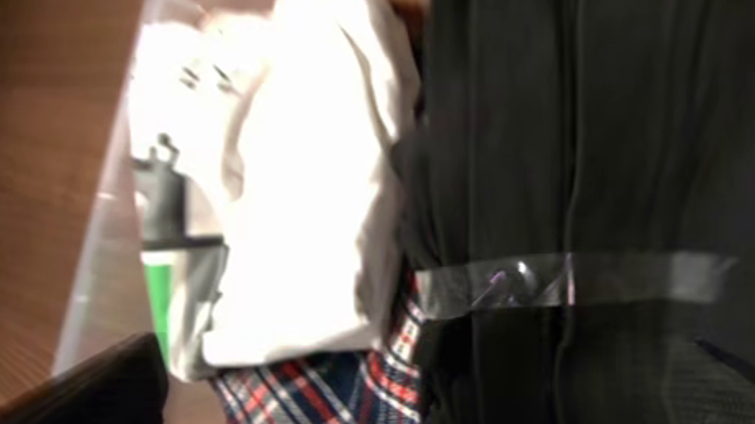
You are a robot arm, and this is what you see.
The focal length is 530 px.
Operator: What's the left-right separation from the fingertips to the dark garment seen at (691, 67)?
Robot: 6.9 cm right
Operator: Quick check: fingertips to the dark garment seen at (691, 67), along the approach axis, how far?
Robot: 6.6 cm
